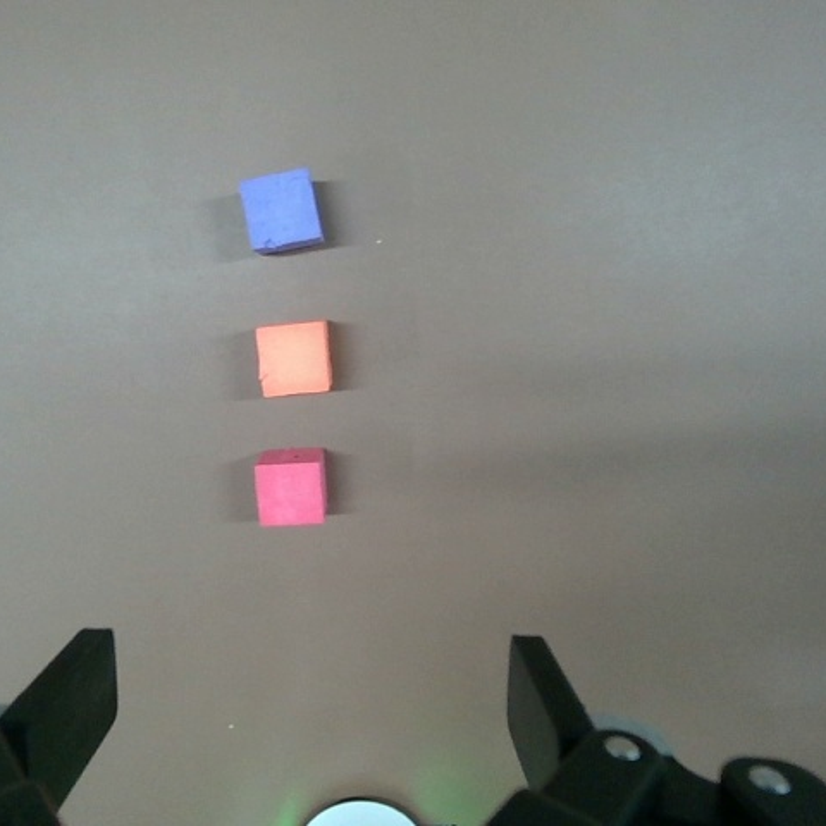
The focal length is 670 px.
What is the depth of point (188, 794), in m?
0.734
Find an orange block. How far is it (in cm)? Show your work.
Location: (293, 358)
Edges: (259, 362), (331, 355)
Size in the image = √((331 − 259)² + (362 − 355)²) = 72 px
Real size ≈ 6.4 cm
Distance from the camera = focal length × real size ÷ size in the image = 670 × 6.4 ÷ 72 = 59.6 cm
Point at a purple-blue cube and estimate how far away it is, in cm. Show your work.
Location: (279, 210)
Edges: (273, 175), (289, 250)
Size in the image = √((289 − 273)² + (250 − 175)²) = 77 px
Real size ≈ 6.4 cm
Distance from the camera = focal length × real size ÷ size in the image = 670 × 6.4 ÷ 77 = 55.7 cm
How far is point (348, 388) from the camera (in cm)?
65.6
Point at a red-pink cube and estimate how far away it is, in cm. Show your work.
Location: (289, 487)
Edges: (291, 449), (291, 525)
Size in the image = 525 − 449 = 76 px
Real size ≈ 7.1 cm
Distance from the camera = focal length × real size ÷ size in the image = 670 × 7.1 ÷ 76 = 62.6 cm
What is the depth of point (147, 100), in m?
0.611
